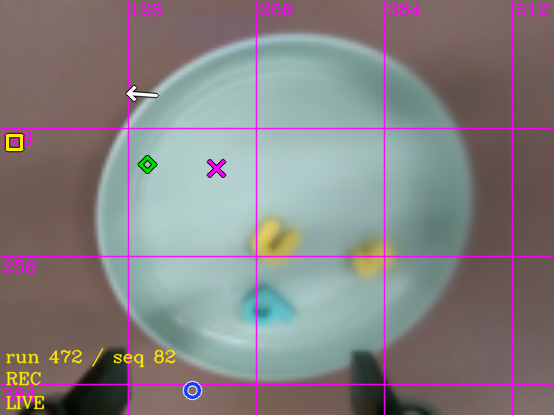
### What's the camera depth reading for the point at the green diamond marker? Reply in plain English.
Judging by eye, the point at the green diamond marker is 20.5 cm from the camera.

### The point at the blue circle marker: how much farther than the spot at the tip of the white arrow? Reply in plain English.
Depth-wise, the point at the blue circle marker exceeds the spot at the tip of the white arrow by 7.4 cm.

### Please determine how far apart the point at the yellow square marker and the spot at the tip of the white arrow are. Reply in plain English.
The actual distance between the point at the yellow square marker and the spot at the tip of the white arrow is close to 6.5 cm.

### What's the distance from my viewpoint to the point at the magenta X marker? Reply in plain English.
From where the picture was taken, the point at the magenta X marker is about 21.3 cm away.

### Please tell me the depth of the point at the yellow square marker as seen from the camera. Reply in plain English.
From the viewpoint of this photo, the point at the yellow square marker is 19.9 cm away.

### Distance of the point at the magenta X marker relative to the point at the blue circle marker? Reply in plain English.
The estimated distance from the point at the magenta X marker to the point at the blue circle marker is 16.3 cm.

